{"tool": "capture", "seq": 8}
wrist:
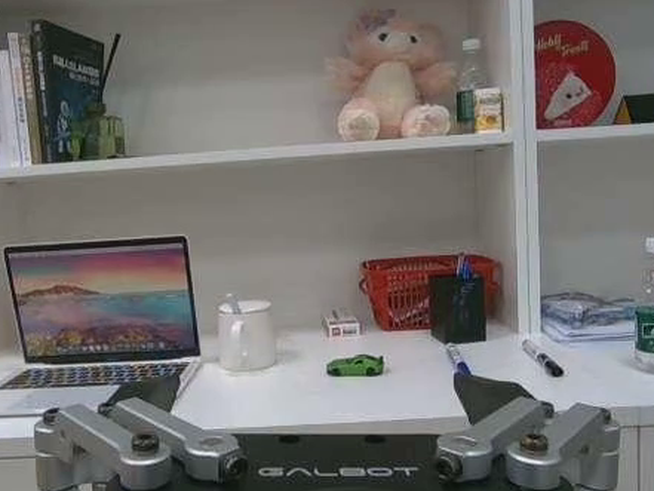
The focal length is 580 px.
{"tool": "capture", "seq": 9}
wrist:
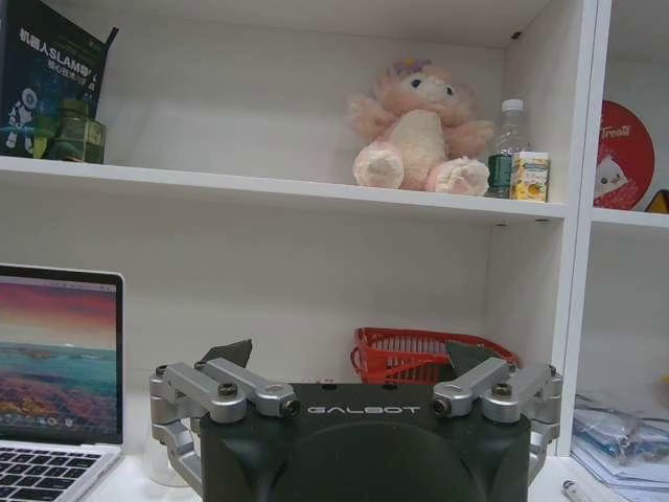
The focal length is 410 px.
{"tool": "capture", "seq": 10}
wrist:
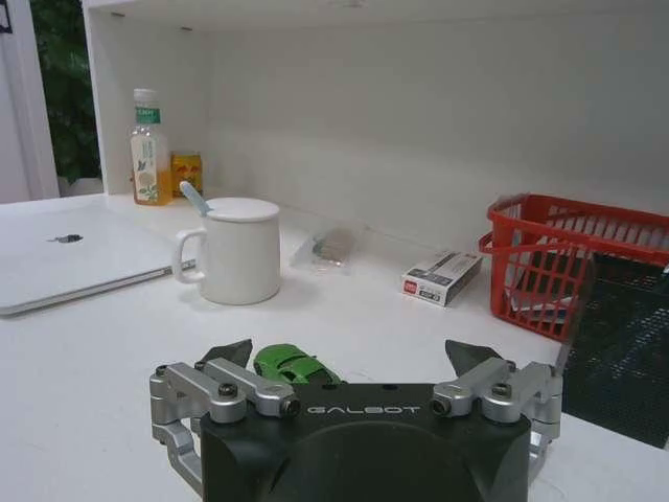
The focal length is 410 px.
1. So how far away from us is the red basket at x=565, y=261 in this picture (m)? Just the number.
0.387
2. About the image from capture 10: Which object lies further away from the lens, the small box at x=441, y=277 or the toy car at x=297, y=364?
small box
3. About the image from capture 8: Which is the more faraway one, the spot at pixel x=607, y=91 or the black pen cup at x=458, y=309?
spot at pixel x=607, y=91
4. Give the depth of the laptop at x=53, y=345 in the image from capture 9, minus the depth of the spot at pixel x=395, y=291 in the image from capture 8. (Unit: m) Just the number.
-0.615
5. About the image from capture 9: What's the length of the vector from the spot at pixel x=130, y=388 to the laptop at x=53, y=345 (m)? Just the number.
0.261
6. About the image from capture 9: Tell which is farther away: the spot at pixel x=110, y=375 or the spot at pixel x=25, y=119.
spot at pixel x=25, y=119
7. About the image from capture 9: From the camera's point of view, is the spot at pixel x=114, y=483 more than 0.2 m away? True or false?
True
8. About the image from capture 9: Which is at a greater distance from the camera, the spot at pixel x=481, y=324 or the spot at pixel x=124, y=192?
spot at pixel x=481, y=324
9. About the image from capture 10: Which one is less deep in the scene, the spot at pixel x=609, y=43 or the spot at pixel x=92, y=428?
spot at pixel x=92, y=428
